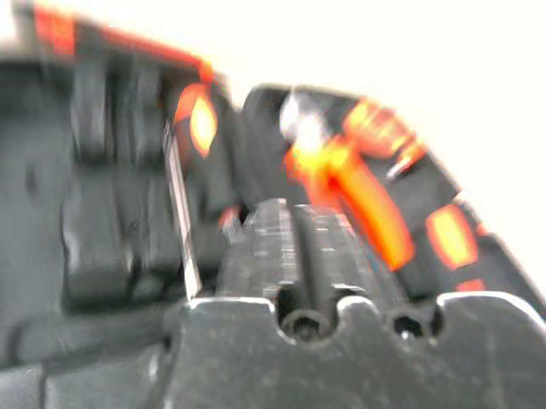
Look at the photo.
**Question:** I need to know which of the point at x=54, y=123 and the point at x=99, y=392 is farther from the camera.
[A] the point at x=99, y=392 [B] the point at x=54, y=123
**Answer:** [B] the point at x=54, y=123

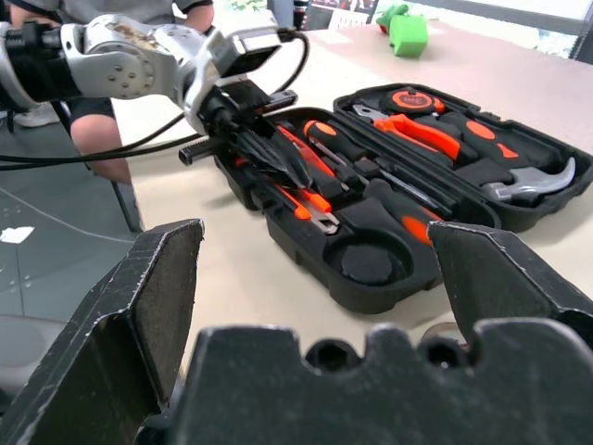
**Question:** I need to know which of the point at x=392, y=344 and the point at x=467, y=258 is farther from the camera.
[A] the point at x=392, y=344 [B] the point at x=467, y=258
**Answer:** [B] the point at x=467, y=258

